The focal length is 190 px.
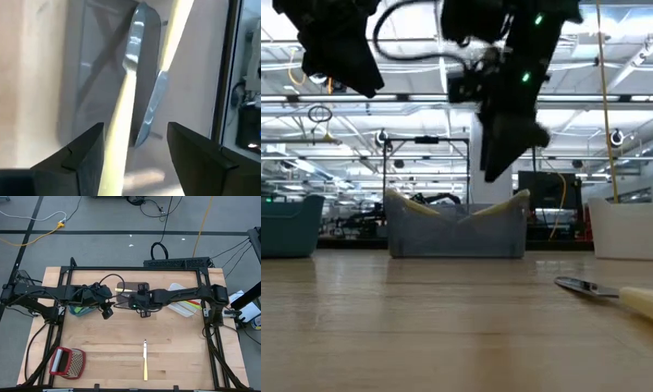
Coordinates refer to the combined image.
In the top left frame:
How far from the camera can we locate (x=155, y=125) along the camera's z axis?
0.26 m

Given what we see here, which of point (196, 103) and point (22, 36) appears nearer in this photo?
point (22, 36)

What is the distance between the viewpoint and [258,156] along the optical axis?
235.1 cm

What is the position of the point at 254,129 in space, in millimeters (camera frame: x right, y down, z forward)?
(1297, 330, 2124)

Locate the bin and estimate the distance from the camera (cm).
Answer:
(86, 66), 19.5 cm

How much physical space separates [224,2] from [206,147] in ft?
1.06

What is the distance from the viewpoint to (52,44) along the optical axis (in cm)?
17.3

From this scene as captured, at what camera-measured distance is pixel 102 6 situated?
196 mm

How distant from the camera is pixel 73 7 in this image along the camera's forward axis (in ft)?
0.59

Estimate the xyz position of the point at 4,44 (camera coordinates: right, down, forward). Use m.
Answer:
(-0.103, -0.044, 0.150)

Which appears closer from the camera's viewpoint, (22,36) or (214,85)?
(22,36)

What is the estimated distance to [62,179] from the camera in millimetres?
46

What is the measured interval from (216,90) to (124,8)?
217 mm

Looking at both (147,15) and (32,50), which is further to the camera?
(147,15)

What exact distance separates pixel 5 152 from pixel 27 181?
0.16 m

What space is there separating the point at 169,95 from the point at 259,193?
0.740 ft

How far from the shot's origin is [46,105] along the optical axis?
6.94 inches

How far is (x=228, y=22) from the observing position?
0.33 m
